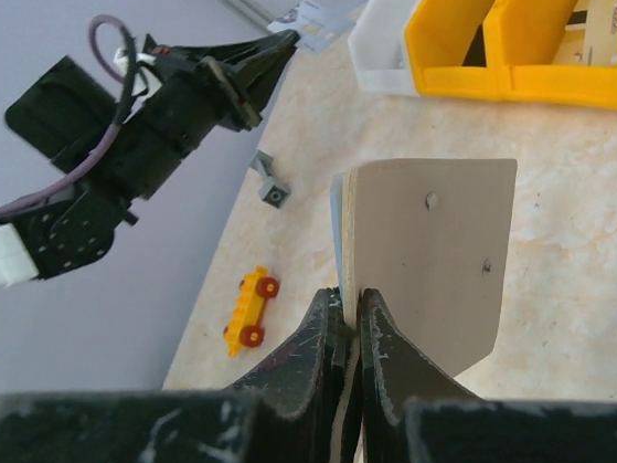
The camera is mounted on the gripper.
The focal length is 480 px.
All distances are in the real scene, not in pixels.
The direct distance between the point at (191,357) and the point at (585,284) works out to 23.7 inches.
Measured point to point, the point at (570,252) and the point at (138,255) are 27.6 inches apart.
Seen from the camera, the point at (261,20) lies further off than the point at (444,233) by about 30.6 inches.
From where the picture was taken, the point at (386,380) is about 3.1 inches away.
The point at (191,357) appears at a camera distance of 29.7 inches.
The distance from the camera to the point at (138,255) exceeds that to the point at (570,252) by 20.4 inches.
